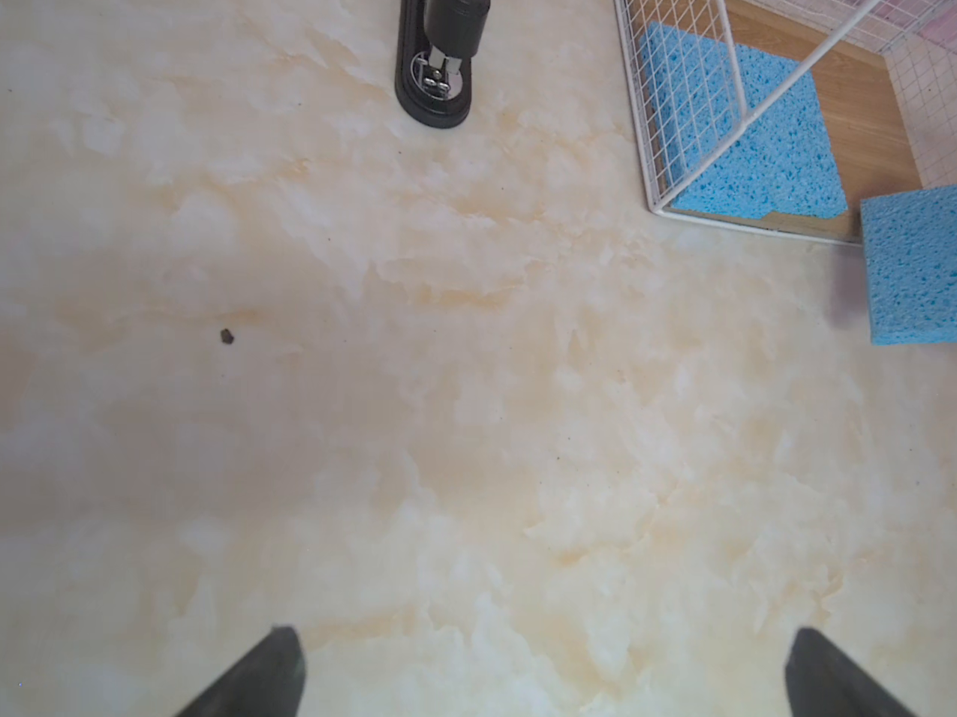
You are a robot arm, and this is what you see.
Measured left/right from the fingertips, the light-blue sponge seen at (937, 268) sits 26.9 cm right.
